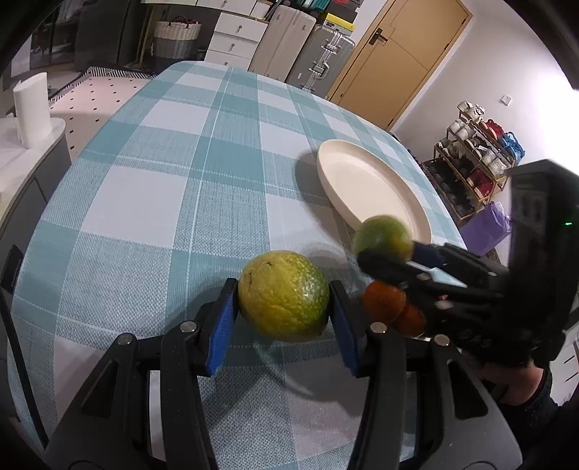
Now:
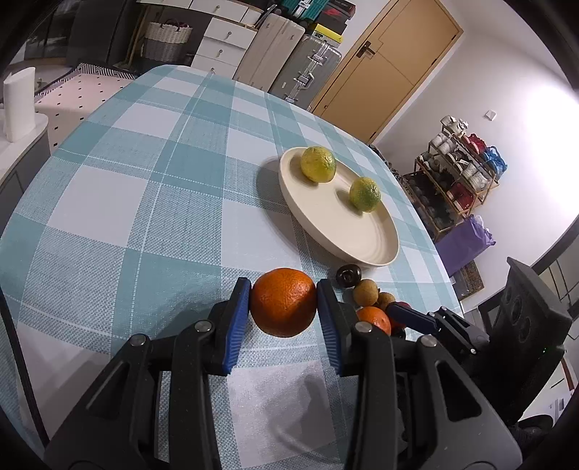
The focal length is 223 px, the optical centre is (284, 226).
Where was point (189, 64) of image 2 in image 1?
[202, 59]
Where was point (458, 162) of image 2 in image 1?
[477, 148]
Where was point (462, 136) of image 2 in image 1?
[480, 121]
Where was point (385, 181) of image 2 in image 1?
[410, 169]
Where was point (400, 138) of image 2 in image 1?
[418, 125]
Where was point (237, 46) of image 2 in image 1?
[249, 39]
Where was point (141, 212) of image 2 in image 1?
[185, 211]
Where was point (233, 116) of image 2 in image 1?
[262, 110]
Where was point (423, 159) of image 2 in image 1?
[442, 146]
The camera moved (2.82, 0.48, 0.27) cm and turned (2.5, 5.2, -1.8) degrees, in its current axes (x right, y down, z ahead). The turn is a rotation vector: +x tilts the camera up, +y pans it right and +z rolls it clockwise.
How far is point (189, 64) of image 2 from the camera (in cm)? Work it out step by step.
Same point in image 1: (202, 59)
Lens distortion: too large to triangulate
Estimated depth ≈ 152.0 cm
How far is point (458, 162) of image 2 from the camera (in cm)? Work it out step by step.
Same point in image 1: (477, 148)
Lens distortion: too large to triangulate
Estimated depth ≈ 159.3 cm
